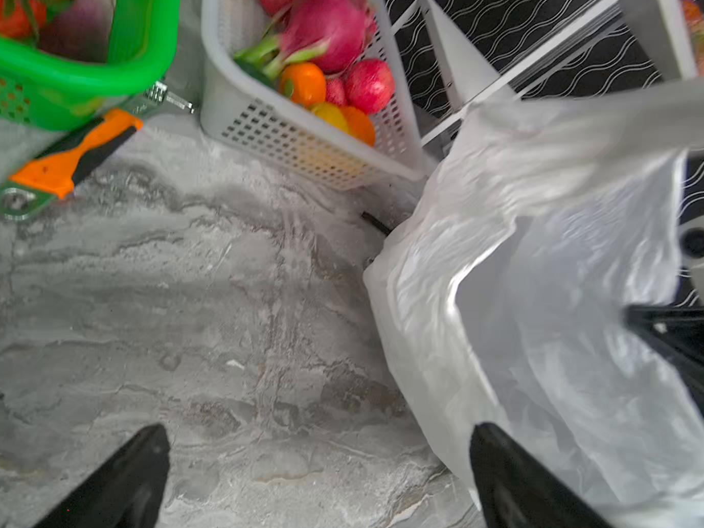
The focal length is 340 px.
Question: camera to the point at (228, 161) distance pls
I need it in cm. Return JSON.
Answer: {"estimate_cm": 33.4}

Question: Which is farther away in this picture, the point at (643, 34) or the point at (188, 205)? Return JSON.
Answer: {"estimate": "point at (643, 34)"}

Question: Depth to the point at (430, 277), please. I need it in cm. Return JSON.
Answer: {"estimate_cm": 22.9}

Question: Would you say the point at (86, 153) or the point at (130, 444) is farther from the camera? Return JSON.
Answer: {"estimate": "point at (86, 153)"}

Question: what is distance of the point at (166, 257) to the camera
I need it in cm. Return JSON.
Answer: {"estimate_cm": 25.9}

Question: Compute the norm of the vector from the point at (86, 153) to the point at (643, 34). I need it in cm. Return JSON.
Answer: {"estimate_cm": 56.6}

